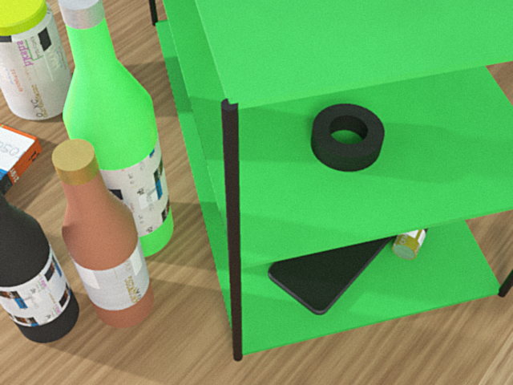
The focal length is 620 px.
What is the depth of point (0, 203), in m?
0.464
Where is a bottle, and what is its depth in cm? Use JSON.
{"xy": [102, 239], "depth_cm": 49.8}
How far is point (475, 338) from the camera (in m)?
0.615
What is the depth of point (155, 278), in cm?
64.9
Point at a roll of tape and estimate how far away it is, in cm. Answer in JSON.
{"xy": [350, 123], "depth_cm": 53.2}
